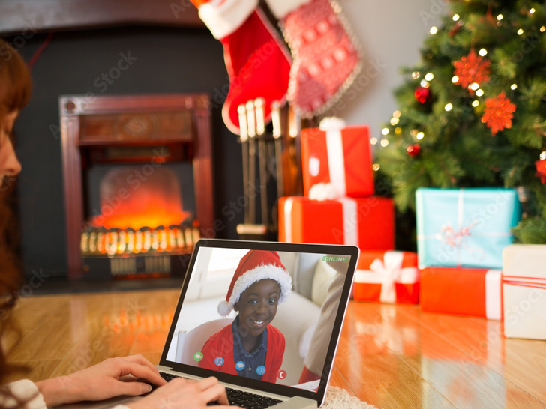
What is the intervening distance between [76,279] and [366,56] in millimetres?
1917

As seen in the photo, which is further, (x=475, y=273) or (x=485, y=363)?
(x=475, y=273)

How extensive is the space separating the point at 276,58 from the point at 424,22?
34.1 inches

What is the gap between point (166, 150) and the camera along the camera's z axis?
306 centimetres

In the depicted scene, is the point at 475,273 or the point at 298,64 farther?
the point at 298,64

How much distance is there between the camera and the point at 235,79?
289 cm

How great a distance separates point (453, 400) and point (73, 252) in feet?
7.56

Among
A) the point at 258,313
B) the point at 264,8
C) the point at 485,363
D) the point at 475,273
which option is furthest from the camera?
the point at 264,8

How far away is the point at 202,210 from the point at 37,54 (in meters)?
1.17

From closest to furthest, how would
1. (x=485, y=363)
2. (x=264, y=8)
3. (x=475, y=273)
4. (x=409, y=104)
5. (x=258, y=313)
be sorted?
(x=258, y=313), (x=485, y=363), (x=475, y=273), (x=409, y=104), (x=264, y=8)

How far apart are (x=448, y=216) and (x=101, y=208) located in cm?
187

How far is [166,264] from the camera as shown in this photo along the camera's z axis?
2.87m

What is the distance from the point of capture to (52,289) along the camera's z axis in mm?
2716

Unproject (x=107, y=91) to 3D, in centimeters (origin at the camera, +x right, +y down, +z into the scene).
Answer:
(-88, -60, 307)

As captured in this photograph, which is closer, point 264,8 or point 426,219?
point 426,219

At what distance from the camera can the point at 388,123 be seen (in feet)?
8.62

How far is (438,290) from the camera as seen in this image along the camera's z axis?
193cm

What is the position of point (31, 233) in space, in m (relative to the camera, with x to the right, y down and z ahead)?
(-1.29, 0.16, 3.09)

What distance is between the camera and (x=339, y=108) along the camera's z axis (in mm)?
3068

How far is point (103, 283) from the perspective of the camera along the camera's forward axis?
9.28 ft

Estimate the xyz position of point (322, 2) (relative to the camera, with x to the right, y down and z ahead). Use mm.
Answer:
(244, -997, 2828)

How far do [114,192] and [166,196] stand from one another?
0.28m

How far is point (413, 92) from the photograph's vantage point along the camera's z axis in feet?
8.06
